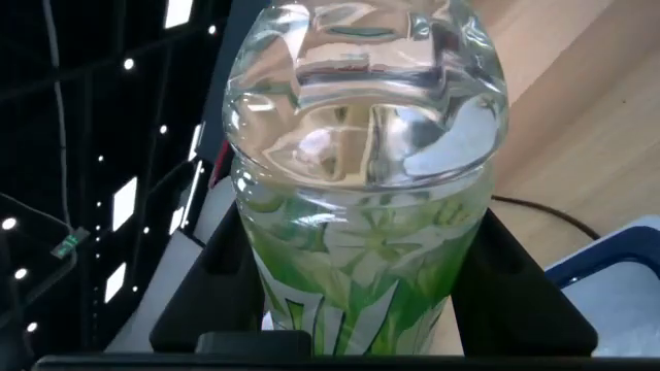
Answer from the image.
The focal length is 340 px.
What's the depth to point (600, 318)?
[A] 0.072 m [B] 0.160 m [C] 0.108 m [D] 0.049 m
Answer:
B
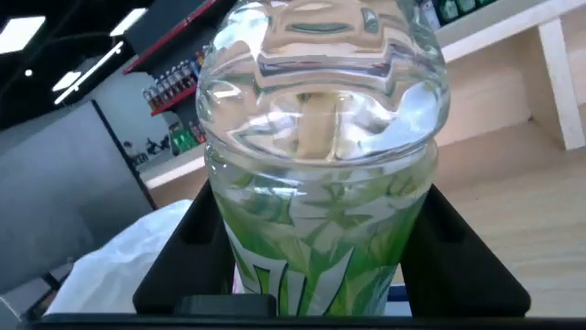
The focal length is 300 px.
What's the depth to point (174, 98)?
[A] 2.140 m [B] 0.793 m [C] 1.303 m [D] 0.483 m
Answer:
A
